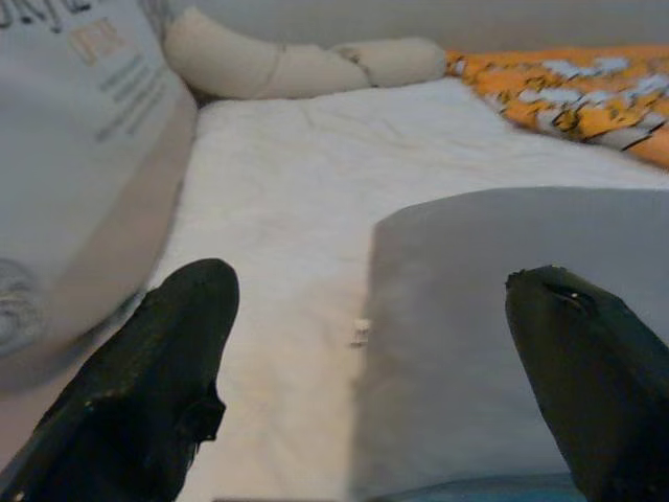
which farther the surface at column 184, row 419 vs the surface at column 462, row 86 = the surface at column 462, row 86
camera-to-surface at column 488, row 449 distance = 19.5cm
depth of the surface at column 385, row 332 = 26.1cm
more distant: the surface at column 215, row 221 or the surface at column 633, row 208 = the surface at column 215, row 221
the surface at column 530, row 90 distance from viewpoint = 98.6cm
